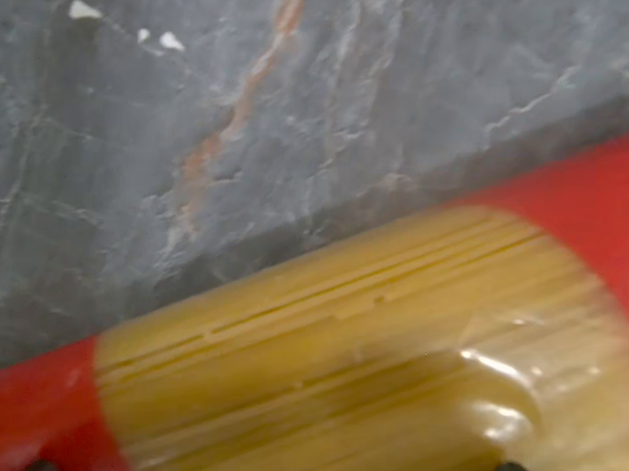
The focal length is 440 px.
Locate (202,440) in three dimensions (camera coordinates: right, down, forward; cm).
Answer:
(-2.4, 4.0, 9.0)

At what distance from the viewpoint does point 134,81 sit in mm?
114

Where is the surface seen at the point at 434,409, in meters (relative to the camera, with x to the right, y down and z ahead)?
(0.024, 0.034, 0.094)

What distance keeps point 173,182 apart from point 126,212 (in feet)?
0.047

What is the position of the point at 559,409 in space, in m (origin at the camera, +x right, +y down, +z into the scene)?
(0.050, 0.034, 0.097)

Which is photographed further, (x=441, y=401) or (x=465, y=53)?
(x=465, y=53)

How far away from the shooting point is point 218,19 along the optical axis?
116mm

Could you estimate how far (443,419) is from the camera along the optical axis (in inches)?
3.71

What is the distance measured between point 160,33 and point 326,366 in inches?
3.58

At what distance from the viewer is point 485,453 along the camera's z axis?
0.313 ft

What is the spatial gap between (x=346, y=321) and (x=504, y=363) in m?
0.033

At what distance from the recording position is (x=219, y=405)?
9.1 centimetres

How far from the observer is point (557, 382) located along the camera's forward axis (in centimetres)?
9.7

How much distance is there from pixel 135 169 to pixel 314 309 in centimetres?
6.0

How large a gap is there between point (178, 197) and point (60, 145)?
0.111 feet

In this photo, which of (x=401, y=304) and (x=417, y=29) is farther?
(x=417, y=29)

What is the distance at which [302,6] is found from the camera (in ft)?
0.391

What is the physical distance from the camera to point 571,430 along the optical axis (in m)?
0.098

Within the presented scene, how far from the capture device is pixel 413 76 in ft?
0.404

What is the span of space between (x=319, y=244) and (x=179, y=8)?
0.232 feet

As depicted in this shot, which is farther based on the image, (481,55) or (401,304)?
(481,55)
